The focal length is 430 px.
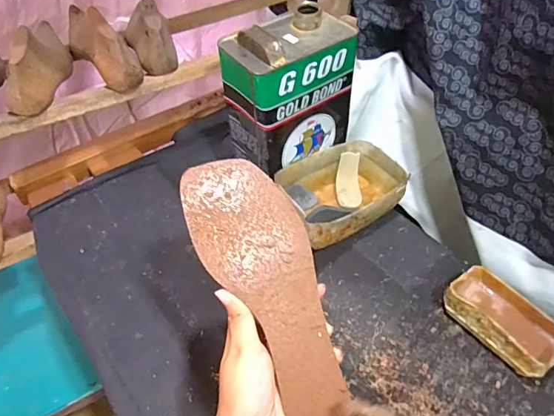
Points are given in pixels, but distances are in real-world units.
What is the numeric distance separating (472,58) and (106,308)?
0.642 metres

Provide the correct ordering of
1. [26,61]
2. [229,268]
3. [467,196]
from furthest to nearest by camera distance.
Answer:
[467,196] > [26,61] > [229,268]

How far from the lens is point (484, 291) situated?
1.825 feet

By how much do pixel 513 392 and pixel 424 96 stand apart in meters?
0.525

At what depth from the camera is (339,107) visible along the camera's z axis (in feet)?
2.156

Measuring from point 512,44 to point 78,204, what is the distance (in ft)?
2.228

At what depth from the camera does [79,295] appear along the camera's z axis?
56.6 centimetres

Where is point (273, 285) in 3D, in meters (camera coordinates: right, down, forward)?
(-0.003, 0.060, 0.339)

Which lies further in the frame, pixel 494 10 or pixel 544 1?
pixel 494 10

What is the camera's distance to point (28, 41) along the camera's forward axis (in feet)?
1.851

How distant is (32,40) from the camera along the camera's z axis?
0.574 m

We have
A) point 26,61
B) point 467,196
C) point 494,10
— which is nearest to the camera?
point 26,61

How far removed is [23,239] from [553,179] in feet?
2.583

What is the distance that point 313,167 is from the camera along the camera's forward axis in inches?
26.29

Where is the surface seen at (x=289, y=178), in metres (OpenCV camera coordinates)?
(0.018, -0.044, 0.644)

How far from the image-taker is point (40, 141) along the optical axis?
1058mm

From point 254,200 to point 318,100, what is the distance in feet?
0.929

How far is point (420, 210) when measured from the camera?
2.940 feet

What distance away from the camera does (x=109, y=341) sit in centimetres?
51.7

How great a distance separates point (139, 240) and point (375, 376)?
373 millimetres

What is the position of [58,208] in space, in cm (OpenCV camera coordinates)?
(-34.8, 0.0, 68.6)

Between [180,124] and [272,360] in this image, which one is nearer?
[272,360]

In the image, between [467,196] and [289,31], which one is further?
[467,196]
